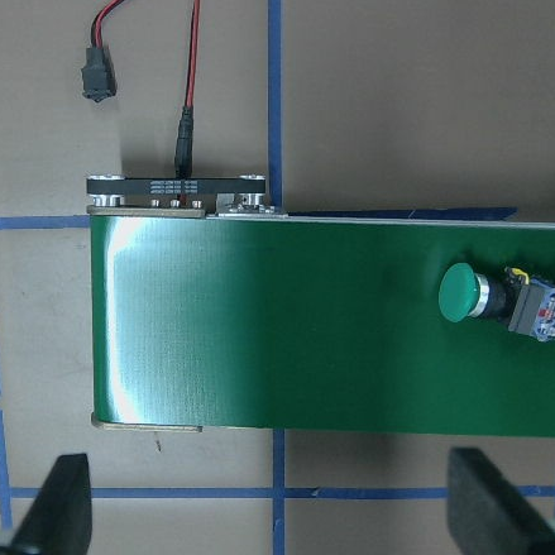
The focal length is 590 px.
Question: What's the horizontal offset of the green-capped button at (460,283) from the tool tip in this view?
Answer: 14.3 centimetres right

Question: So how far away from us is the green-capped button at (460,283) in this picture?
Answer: 38.0 centimetres

